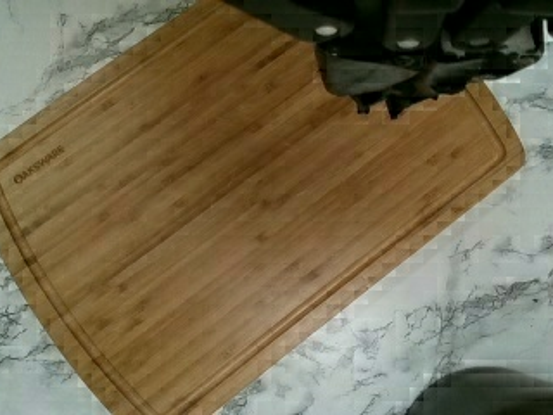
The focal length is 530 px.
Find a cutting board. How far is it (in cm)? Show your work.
Pixel: (241, 215)
Opposite edges: (141, 42), (340, 308)
Size in the image = sqrt((340 - 141)^2 + (308 - 42)^2) = 332 px
True size ≈ 29.2 cm
Depth = focal length * true size / size in the image = 530 * 29.2 / 332 = 46.6 cm
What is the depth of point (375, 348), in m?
0.451
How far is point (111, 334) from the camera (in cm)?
43.8
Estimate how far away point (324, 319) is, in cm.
43.9
